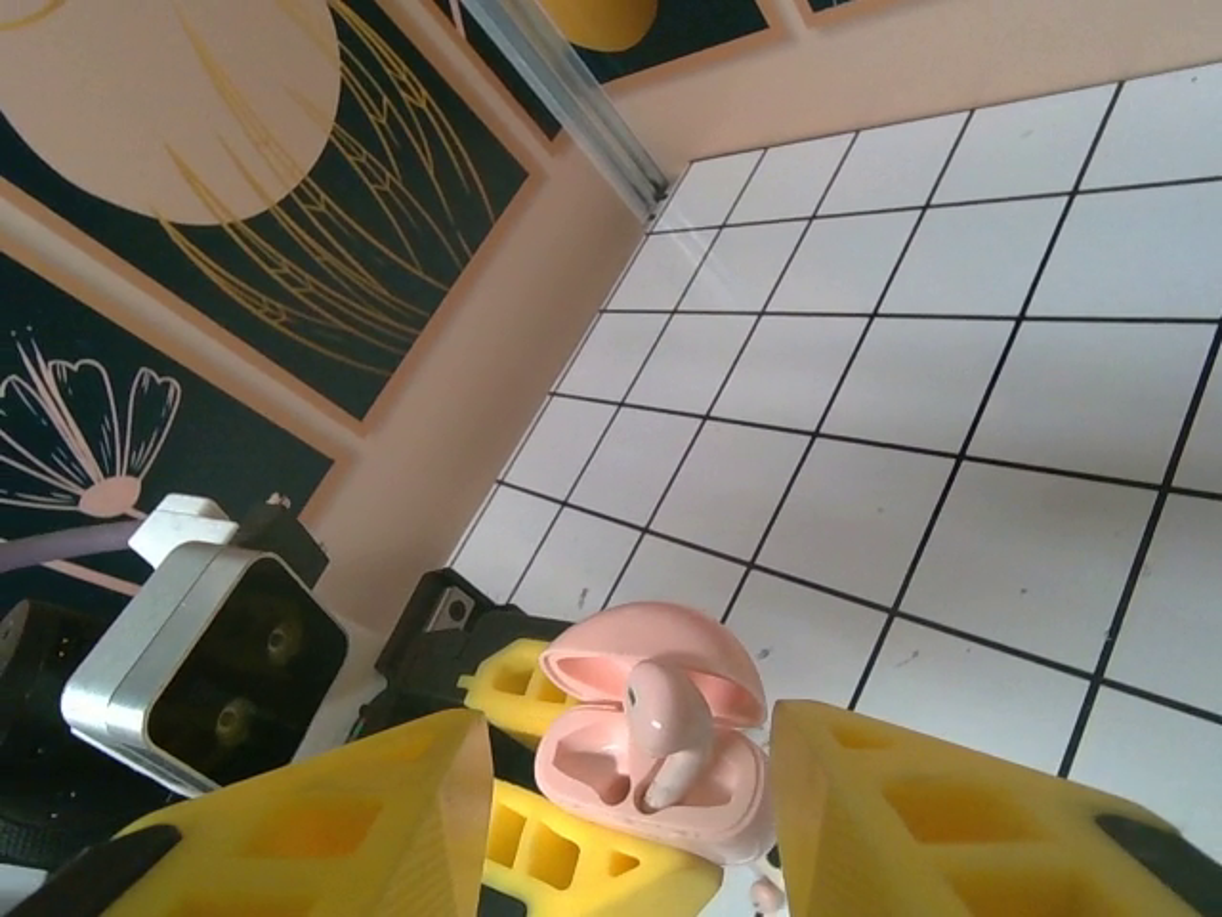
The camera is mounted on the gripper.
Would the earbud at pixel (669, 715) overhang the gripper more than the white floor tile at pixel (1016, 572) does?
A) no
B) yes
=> A
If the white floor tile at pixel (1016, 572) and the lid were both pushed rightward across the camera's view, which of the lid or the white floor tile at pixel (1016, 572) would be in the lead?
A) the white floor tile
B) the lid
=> A
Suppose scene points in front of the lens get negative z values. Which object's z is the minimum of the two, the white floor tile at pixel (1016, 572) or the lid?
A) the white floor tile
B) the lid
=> A
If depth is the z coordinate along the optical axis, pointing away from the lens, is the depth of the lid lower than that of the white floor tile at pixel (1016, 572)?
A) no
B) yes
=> B
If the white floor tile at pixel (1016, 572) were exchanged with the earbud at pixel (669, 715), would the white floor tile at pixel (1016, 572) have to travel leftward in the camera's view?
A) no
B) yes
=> B
